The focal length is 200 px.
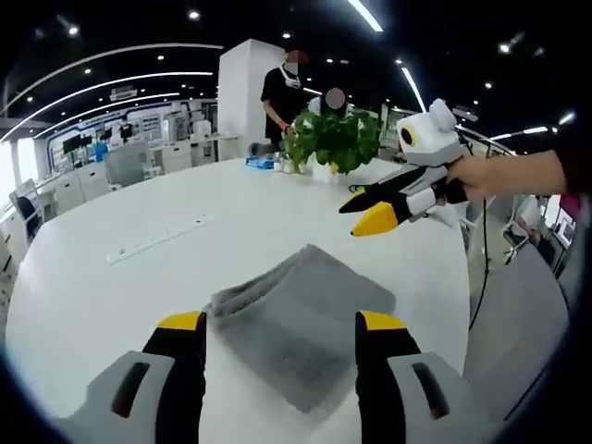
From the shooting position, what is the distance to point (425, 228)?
48.0cm

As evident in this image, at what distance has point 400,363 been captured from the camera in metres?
0.052

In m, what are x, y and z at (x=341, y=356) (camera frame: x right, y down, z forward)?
(0.057, 0.144, 0.174)

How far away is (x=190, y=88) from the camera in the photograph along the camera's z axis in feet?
15.178

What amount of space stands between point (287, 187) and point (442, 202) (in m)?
0.535

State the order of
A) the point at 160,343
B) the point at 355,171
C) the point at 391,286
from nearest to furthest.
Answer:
1. the point at 160,343
2. the point at 391,286
3. the point at 355,171

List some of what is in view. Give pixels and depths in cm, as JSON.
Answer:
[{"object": "white counter", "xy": [139, 277], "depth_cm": 25.2}, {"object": "grey towel", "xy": [301, 319], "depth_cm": 21.8}, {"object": "power strip", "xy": [153, 239], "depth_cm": 35.3}, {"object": "potted plant", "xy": [335, 139], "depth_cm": 62.7}]

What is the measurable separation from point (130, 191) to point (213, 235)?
1.838 feet

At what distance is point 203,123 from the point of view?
8.770 ft

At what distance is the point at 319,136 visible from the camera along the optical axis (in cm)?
63.4

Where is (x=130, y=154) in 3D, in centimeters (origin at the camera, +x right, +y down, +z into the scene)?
(-178.6, -79.4, 155.6)

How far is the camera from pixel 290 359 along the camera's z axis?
0.562 feet

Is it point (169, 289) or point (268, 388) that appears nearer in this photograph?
point (268, 388)

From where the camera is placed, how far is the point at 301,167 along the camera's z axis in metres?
0.819

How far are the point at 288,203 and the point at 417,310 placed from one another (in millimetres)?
420

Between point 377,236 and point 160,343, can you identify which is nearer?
point 160,343

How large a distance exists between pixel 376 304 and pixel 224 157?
3.605 metres

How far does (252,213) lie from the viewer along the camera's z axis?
0.481 meters
